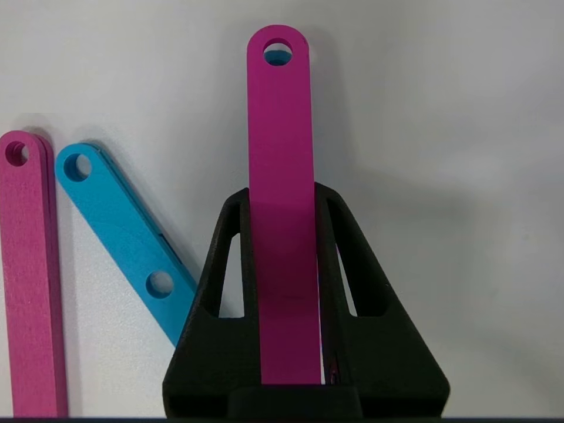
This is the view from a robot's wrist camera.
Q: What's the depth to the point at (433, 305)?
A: ~13.7 centimeters
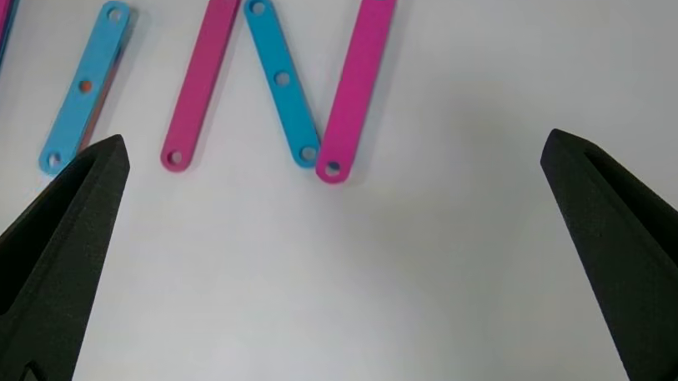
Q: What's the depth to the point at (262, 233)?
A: ~32.0 centimeters
